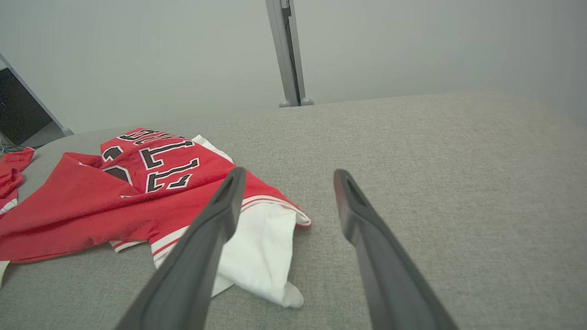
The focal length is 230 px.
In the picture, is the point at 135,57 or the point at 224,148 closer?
the point at 224,148

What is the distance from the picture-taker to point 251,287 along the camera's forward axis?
0.481 feet

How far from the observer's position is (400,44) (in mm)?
557

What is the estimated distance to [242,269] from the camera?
6.20 inches

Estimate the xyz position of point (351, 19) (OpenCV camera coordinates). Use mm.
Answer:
(146, -351, 539)

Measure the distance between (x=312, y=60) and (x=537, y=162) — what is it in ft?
1.722

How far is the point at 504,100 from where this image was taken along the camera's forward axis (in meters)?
0.329

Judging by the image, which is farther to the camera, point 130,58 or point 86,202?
point 130,58

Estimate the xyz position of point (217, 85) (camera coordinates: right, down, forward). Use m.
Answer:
(-0.233, -0.242, 0.698)

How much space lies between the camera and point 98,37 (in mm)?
645

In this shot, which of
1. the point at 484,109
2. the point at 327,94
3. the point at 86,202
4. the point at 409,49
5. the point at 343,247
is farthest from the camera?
the point at 327,94

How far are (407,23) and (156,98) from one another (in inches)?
30.91

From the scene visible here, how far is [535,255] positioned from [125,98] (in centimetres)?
102.9

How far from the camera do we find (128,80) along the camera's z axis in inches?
28.67

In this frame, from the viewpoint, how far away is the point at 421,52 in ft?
1.839

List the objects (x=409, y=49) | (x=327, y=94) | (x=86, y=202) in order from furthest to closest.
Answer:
(x=327, y=94)
(x=409, y=49)
(x=86, y=202)

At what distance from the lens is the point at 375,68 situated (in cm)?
60.3

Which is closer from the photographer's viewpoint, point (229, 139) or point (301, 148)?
point (301, 148)

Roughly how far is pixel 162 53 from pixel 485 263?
0.830 meters

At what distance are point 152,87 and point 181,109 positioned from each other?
0.112 meters

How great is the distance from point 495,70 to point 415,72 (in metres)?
0.198

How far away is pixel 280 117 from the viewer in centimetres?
38.3

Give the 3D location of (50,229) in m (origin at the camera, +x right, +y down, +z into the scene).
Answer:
(-0.258, 0.072, 0.226)
